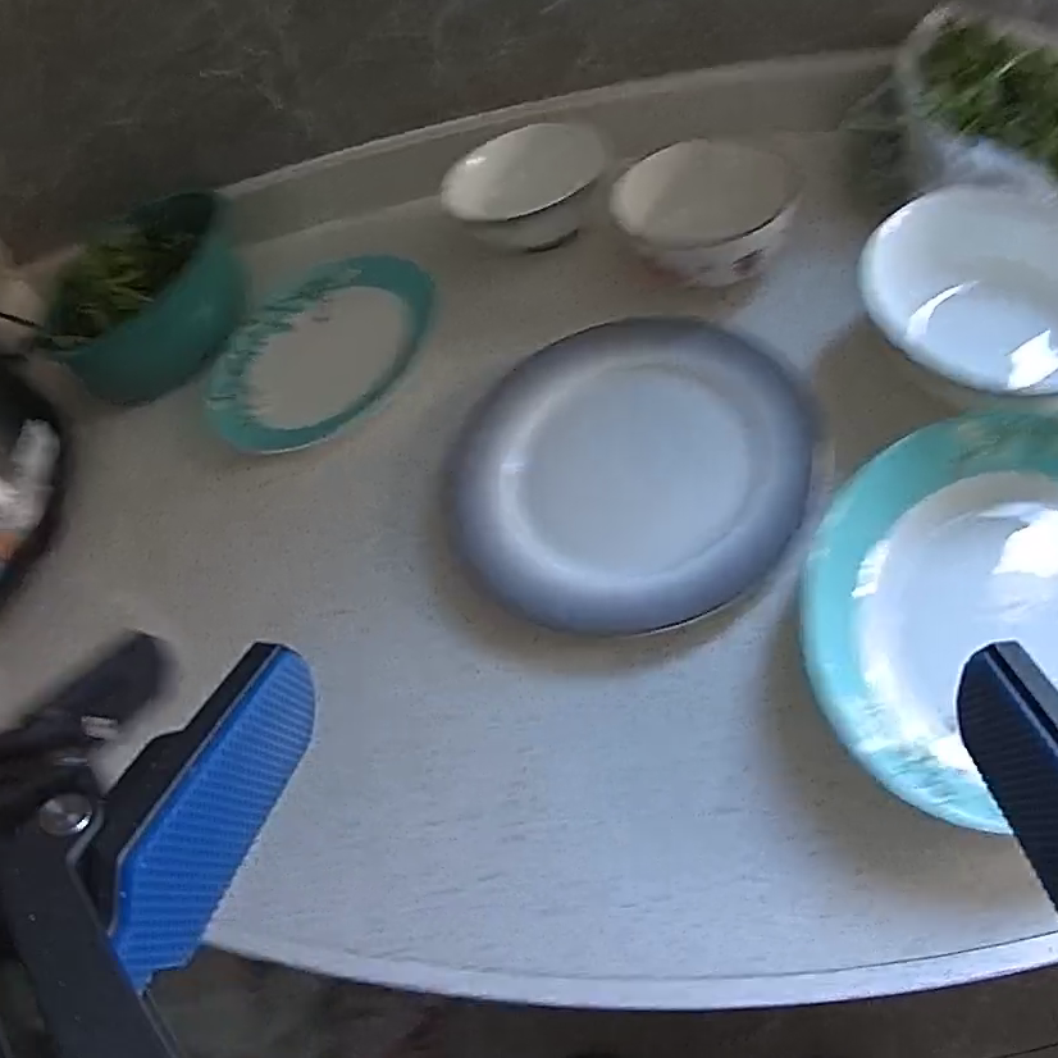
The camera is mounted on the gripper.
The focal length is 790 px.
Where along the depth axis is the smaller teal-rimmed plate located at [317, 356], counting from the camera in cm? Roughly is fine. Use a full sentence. The camera sees the smaller teal-rimmed plate located at [317, 356] at a depth of 54 cm.
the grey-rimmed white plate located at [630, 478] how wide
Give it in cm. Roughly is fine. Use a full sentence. The real-world width of the grey-rimmed white plate located at [630, 478] is close to 20 cm.
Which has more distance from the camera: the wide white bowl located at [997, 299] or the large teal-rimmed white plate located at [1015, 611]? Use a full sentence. Of the large teal-rimmed white plate located at [1015, 611] and the wide white bowl located at [997, 299], the more remote from the camera is the wide white bowl.
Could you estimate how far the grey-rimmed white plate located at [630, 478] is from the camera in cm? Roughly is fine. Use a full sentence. Relative to the camera, the grey-rimmed white plate located at [630, 478] sits at a depth of 43 cm.
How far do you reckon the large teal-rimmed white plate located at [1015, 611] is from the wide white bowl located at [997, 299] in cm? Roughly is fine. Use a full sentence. The segment joining the large teal-rimmed white plate located at [1015, 611] and the wide white bowl located at [997, 299] has a length of 20 cm.
